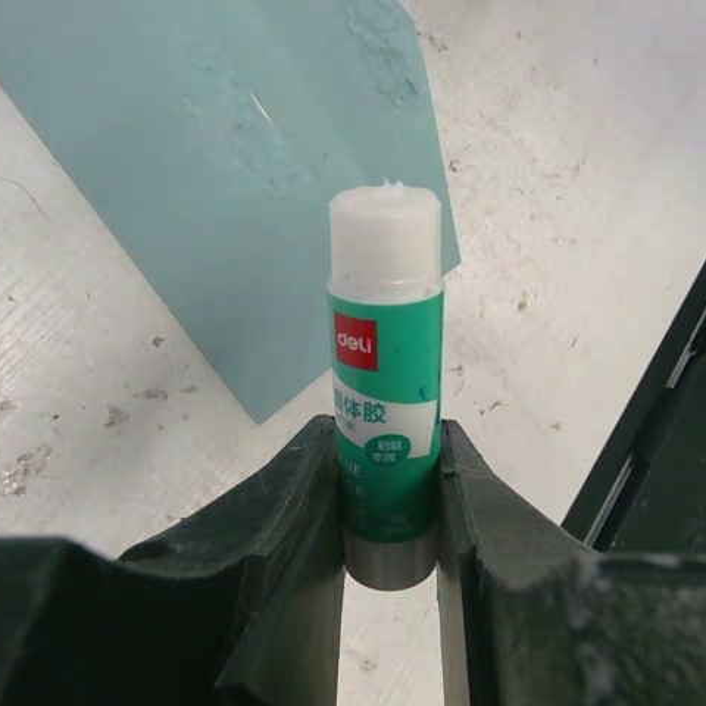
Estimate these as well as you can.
I'm curious how wide the green glue stick near column 386, row 286 is. I need it in cm. Probably around 1.8 cm.
How much distance separates the camera from the green glue stick near column 386, row 286? I need it in cm. 9.6 cm, roughly.
